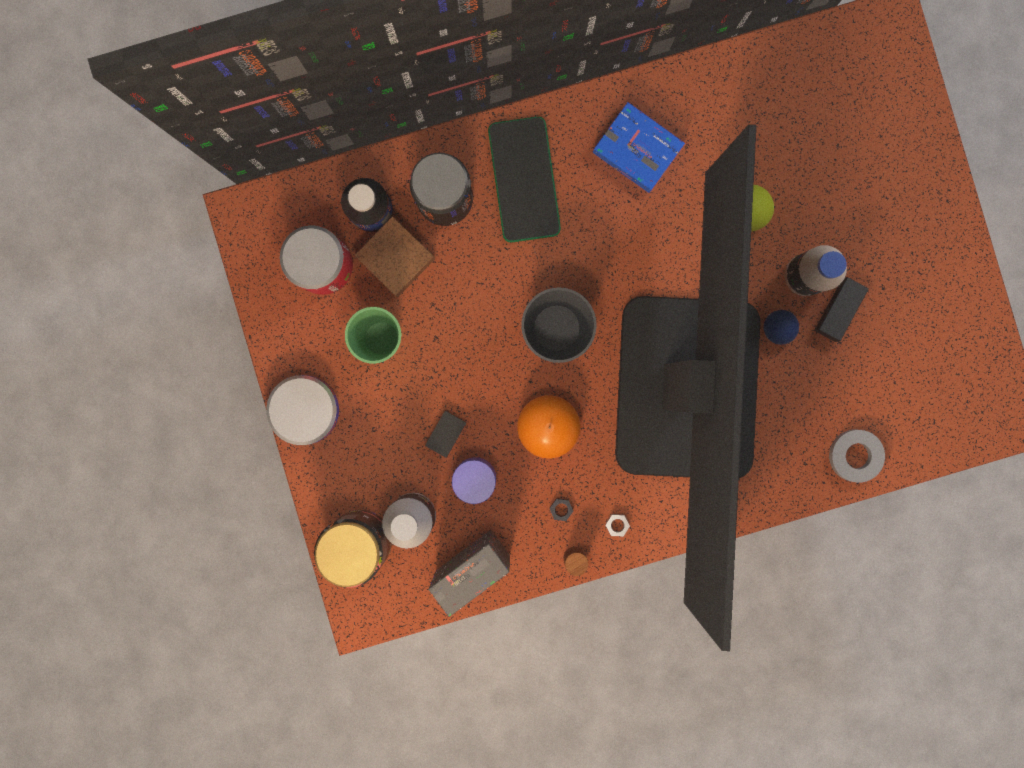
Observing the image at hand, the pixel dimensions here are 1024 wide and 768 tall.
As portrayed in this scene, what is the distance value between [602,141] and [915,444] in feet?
1.76

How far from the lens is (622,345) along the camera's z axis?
1.78 m

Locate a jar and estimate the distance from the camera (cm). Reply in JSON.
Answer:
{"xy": [441, 189], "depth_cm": 164.6}

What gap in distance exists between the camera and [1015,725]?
2.56 meters

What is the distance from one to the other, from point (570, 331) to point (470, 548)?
0.29m

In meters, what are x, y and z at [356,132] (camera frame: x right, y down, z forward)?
(-0.220, -0.356, 2.062)

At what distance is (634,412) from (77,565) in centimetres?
123.5

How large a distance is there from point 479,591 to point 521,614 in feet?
3.14

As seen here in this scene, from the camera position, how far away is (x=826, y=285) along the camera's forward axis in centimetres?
167.7

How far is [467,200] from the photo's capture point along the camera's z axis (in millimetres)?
1691

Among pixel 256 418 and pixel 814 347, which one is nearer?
pixel 814 347

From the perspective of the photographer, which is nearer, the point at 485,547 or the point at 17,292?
the point at 485,547

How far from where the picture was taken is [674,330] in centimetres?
178.5

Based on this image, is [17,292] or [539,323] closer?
[539,323]

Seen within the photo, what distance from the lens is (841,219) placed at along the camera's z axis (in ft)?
5.89

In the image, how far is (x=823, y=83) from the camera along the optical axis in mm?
1796

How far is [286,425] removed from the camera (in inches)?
69.29

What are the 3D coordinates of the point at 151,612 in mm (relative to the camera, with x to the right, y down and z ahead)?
(-635, 403, 2563)
